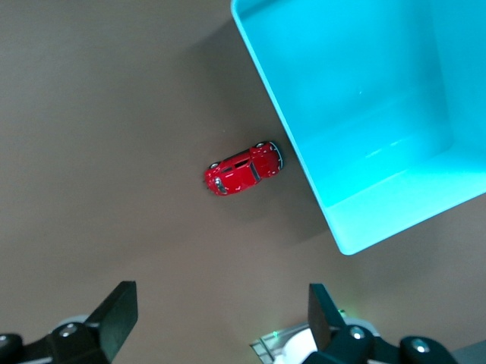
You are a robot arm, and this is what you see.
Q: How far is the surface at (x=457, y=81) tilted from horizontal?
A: 81 degrees
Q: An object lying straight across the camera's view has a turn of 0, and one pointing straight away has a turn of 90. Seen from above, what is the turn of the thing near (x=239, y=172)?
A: 24 degrees
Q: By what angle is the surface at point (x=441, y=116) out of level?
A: 2 degrees
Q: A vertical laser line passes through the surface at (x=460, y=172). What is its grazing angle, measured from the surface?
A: 3 degrees
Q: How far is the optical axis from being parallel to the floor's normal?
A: 24 degrees
